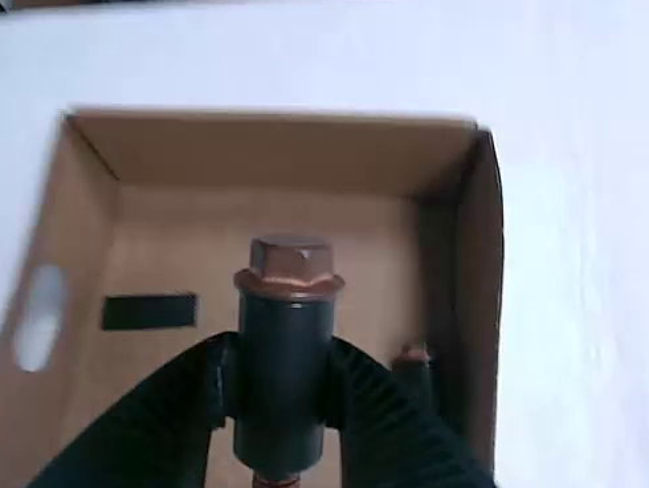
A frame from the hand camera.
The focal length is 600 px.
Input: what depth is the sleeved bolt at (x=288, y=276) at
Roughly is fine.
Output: That's 12 centimeters.
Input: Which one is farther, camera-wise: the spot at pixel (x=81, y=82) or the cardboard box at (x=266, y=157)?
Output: The spot at pixel (x=81, y=82) is farther.
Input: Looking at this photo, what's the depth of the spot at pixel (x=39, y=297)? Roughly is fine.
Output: Looks like 31 centimeters.
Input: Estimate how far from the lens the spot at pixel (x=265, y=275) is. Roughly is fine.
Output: 13 centimeters or so.
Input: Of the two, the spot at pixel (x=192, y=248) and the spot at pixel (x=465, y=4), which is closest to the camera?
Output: The spot at pixel (x=192, y=248), by the look of it.
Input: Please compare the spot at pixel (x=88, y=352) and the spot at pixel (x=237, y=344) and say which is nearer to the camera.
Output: Closer: the spot at pixel (x=237, y=344)
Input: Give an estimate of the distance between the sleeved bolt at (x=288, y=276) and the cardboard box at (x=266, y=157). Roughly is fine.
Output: ~18 centimeters
